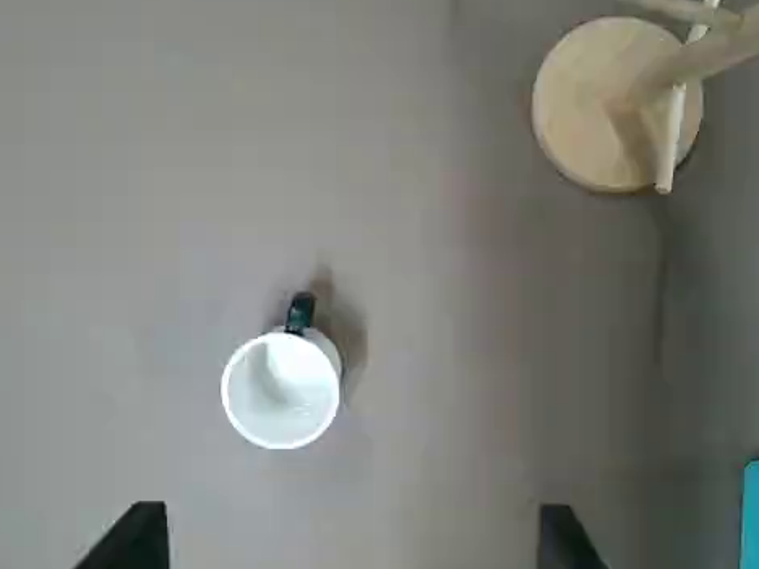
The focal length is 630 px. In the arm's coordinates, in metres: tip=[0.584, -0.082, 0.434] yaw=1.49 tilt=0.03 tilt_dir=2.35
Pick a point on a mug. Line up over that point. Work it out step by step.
Mug: at (281, 388)
Going straight down, the gripper lands at: (379, 316)
Offset right in the image ≈ -0.093 m
Offset up in the image ≈ -0.068 m
Image right, in the arm's axes = (cos(yaw), sin(yaw)) = (cos(1.49), sin(1.49)) = (0.081, 0.997)
Image up, in the arm's axes = (-sin(yaw), cos(yaw)) = (-0.997, 0.081)
Move = offset right × image right + offset up × image up = -0.093 × (0.081, 0.997) + (-0.068) × (-0.997, 0.081) = (0.060, -0.098) m
Goal = tip + move = (0.584, -0.082) + (0.060, -0.098) = (0.644, -0.180) m
Length of the move = √(0.060² + (-0.098)²) = 0.115 m
Lined up to begin with (within 0.02 m)? 0.115 ≥ 0.02, so no
